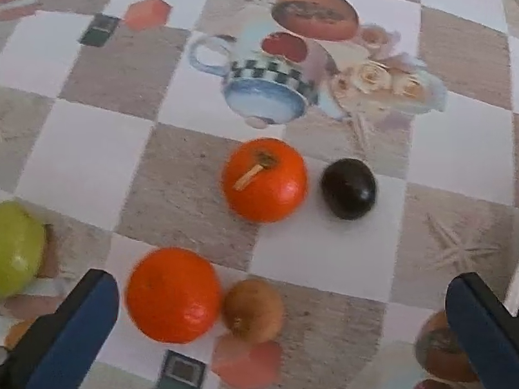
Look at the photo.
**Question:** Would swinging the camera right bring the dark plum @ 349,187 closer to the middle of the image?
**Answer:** yes

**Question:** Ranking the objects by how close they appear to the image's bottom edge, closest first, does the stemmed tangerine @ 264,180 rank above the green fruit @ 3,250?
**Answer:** no

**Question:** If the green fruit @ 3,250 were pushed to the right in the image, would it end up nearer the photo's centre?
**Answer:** yes

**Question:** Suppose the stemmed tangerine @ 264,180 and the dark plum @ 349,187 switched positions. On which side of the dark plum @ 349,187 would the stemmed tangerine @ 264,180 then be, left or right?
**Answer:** right

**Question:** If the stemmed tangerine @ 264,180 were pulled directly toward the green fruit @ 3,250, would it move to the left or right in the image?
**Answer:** left

